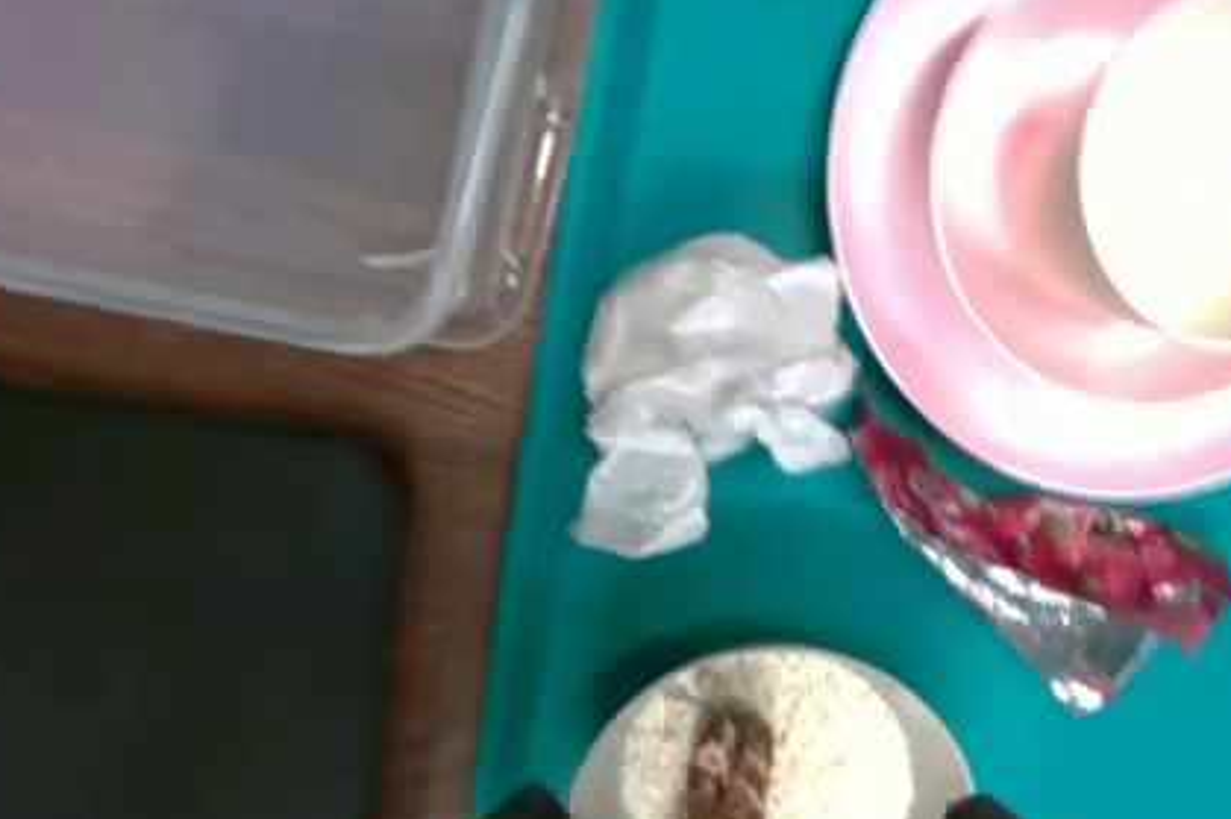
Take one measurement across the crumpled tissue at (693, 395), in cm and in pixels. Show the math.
Physical span ≈ 7.0 cm
Endpoints: (584, 390), (842, 404)
Span in pixels = √((842 - 584)² + (404 - 390)²) = 258 px
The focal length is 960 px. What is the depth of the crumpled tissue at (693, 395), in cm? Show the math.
Depth = focal length × physical span / span in pixels = 960 × 7.0 / 258 = 26.0 cm
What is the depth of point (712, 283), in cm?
24.8
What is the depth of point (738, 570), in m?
0.307
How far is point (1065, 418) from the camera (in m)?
0.289
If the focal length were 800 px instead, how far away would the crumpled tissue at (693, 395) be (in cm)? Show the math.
Depth = focal length × physical span / span in pixels = 800 × 7.0 / 258 = 21.7 cm
